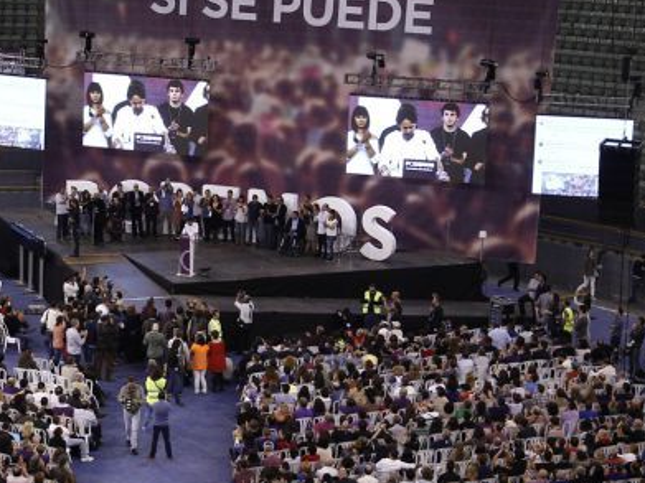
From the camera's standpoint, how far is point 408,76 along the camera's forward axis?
1457 inches

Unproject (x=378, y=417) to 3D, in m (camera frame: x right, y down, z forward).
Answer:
(0.90, 2.83, 26.75)

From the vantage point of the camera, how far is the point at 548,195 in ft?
128

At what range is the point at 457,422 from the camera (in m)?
26.4

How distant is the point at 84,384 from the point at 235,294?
24.6 feet

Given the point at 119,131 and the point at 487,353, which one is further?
the point at 119,131

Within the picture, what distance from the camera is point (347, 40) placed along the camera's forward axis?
37.1 metres

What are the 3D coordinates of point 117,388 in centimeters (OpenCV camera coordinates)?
(-386, 277, 3122)

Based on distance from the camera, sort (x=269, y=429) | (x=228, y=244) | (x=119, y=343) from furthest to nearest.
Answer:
(x=228, y=244), (x=119, y=343), (x=269, y=429)

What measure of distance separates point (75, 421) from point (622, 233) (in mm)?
17167

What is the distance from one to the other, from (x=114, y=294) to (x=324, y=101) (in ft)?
24.7

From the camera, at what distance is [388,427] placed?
25969 mm

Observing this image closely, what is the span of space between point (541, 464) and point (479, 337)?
289 inches

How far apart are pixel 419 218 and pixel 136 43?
7576 mm

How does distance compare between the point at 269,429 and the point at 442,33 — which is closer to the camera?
the point at 269,429

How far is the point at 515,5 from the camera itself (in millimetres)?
36255

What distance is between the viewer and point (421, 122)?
1466 inches

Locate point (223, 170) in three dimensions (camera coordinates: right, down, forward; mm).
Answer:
(-2289, -1639, 38538)

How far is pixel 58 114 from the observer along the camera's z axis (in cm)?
3873

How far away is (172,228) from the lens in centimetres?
3861

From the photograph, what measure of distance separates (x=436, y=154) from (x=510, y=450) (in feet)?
42.8

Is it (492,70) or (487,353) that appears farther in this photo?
(492,70)

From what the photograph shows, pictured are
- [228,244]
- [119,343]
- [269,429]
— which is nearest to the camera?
[269,429]
